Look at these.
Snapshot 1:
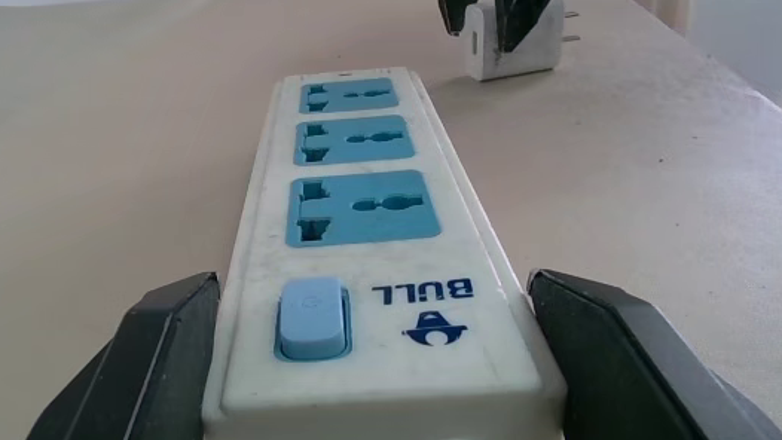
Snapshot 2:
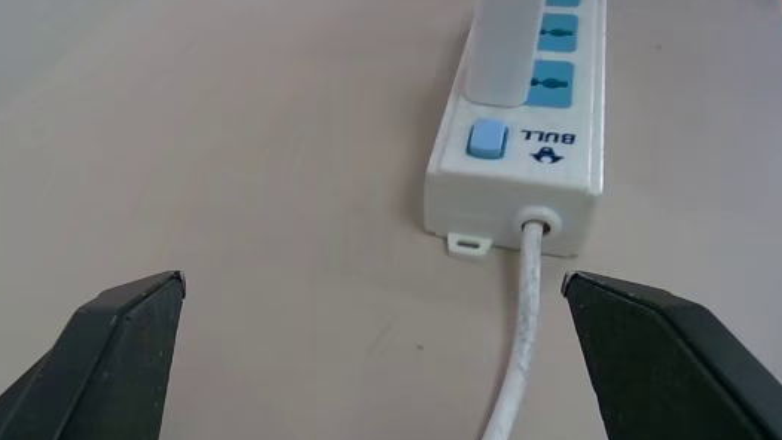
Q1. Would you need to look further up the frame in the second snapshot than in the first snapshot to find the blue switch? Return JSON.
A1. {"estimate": "yes"}

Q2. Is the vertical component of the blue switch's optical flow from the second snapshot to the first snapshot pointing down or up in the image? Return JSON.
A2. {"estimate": "down"}

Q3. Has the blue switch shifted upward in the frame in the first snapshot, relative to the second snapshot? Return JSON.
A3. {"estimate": "no"}

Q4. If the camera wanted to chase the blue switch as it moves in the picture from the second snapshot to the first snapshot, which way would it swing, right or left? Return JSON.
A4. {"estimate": "left"}

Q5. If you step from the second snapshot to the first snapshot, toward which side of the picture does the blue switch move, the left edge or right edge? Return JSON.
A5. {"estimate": "left edge"}

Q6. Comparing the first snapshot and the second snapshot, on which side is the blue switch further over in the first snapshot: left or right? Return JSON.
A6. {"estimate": "left"}

